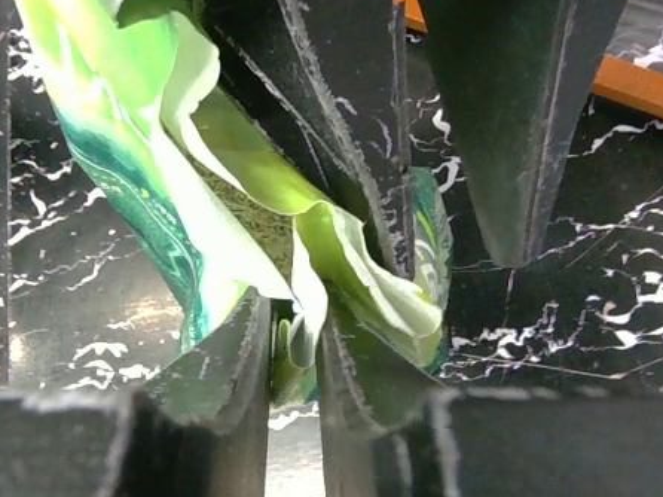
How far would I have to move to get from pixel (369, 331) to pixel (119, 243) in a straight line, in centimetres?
about 30.5 centimetres
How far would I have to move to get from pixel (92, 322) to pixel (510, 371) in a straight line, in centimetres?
about 25.2 centimetres
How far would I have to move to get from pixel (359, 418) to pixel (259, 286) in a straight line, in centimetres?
about 5.7 centimetres
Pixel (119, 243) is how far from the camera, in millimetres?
about 376 millimetres
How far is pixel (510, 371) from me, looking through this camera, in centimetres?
about 30.7 centimetres
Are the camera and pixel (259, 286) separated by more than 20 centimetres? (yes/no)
no
